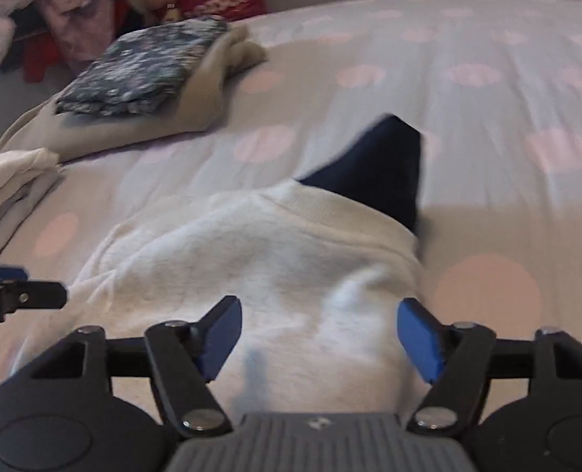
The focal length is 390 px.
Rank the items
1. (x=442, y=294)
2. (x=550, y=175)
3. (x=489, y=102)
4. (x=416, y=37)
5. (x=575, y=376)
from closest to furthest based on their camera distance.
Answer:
(x=575, y=376)
(x=442, y=294)
(x=550, y=175)
(x=489, y=102)
(x=416, y=37)

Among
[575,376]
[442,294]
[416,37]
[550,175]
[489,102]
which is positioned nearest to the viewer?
[575,376]

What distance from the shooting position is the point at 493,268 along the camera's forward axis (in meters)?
0.236

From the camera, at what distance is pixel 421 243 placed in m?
0.268

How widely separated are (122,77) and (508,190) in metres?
0.511

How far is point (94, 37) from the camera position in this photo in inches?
49.44

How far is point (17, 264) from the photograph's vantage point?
1.301 ft

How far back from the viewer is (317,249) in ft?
0.676

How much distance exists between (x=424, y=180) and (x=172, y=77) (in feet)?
1.082

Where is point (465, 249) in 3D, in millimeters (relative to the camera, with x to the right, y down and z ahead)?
(120, 10, 253)

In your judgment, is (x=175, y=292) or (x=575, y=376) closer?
(x=575, y=376)

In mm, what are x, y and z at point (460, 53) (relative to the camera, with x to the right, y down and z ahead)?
(239, -259, 481)

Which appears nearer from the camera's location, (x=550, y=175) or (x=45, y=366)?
(x=45, y=366)

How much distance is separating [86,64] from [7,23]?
0.403 metres

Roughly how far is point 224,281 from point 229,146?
0.247 meters

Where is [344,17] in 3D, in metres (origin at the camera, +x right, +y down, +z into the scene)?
(0.106, -0.453, 0.724)

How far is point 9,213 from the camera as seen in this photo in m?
0.442

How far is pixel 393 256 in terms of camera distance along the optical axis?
203 millimetres

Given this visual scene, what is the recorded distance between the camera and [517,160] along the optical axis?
0.298 metres

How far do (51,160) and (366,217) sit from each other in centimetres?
47.8

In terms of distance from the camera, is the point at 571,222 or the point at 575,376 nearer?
the point at 575,376

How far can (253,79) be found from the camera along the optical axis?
22.25 inches

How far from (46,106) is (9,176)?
27.7 cm
